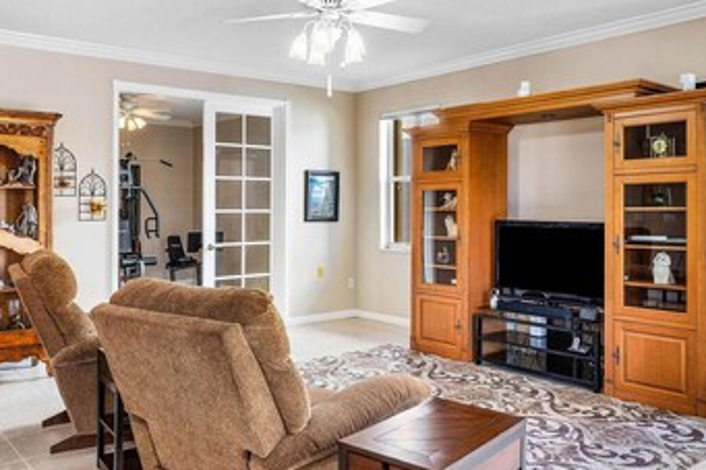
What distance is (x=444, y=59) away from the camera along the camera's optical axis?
244 inches

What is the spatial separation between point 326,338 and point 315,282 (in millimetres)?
996

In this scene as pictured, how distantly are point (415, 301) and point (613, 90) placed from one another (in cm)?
246

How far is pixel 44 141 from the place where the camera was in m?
4.82

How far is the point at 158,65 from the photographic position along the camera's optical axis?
5.90 meters

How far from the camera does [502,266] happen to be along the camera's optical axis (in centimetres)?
555

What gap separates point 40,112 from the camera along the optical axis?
484 centimetres

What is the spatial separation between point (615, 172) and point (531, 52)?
5.46 feet

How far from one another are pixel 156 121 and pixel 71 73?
375 cm

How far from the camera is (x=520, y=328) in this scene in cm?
534

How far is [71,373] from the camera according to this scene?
3.34 m

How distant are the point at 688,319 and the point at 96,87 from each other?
192 inches

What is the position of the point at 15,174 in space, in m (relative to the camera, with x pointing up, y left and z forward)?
(0.46, 2.58, 4.85)

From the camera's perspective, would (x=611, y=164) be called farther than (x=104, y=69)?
No

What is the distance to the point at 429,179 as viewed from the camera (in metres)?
5.78

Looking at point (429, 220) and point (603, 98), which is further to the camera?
point (429, 220)

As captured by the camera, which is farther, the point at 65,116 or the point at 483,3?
the point at 65,116

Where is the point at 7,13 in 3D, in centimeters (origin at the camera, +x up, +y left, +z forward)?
(159, 248, 453)

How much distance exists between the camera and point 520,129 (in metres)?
5.82

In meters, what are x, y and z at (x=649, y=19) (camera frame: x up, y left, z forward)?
(1.59, -2.16, 4.86)

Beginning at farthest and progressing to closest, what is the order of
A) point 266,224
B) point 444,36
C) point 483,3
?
point 266,224 → point 444,36 → point 483,3

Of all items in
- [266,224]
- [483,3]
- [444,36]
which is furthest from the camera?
[266,224]

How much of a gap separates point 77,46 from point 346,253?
3.56 m
